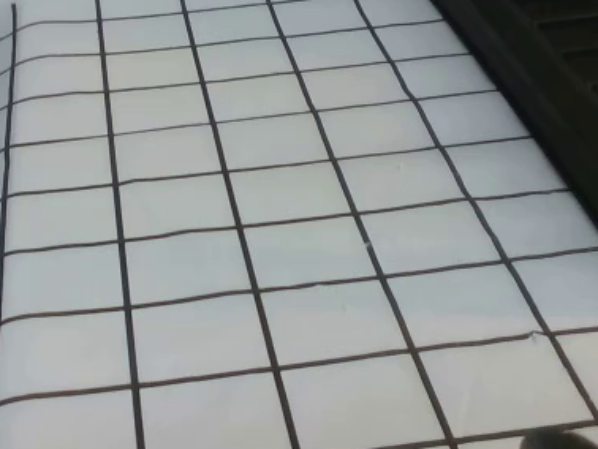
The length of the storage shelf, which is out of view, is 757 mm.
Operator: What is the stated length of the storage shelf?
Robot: The stated length of the storage shelf is 757 mm.
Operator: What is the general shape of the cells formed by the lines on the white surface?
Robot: The cells are four-sided and roughly rectangular.
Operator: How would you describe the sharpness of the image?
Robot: The image is somewhat soft and lacks fine detail.
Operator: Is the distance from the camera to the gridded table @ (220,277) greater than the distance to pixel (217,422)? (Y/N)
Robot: Y
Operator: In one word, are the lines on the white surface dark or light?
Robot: Dark
